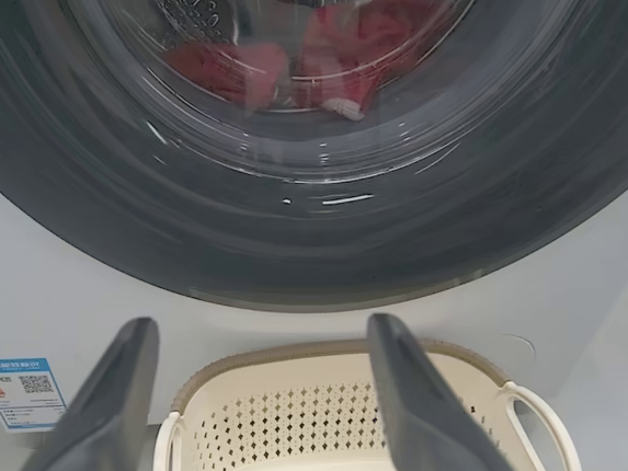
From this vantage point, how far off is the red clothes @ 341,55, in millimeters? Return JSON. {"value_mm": 389}
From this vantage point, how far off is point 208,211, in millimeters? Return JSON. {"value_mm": 321}
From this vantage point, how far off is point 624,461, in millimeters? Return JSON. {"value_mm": 545}
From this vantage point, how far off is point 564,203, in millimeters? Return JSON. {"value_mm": 339}
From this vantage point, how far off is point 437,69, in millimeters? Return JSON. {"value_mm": 375}
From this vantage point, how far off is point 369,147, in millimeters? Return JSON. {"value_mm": 364}
